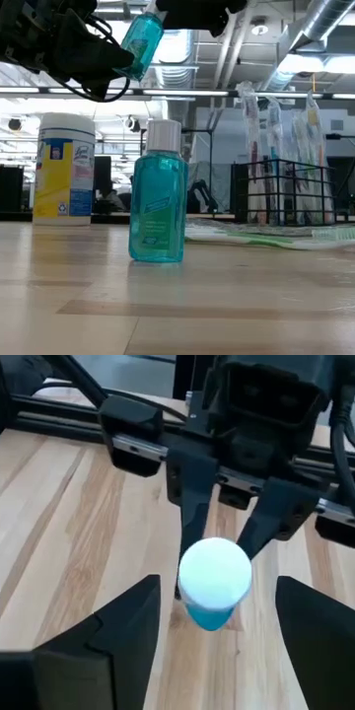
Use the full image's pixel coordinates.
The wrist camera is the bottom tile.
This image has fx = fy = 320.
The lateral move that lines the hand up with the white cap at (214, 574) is 0.1 inches left.
